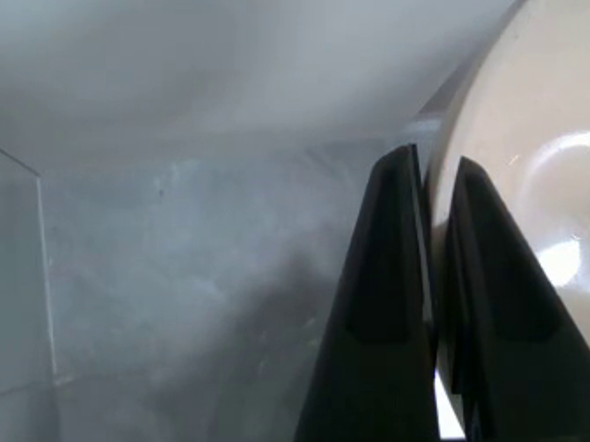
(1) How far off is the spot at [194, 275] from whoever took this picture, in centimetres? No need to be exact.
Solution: It's about 75 cm away.
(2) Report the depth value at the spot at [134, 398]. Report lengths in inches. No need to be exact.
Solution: Roughly 28 in from the viewpoint.
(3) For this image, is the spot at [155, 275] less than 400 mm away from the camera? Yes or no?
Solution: no
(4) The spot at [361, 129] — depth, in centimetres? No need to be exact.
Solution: 65 cm or so.
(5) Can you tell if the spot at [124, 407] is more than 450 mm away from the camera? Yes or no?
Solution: yes
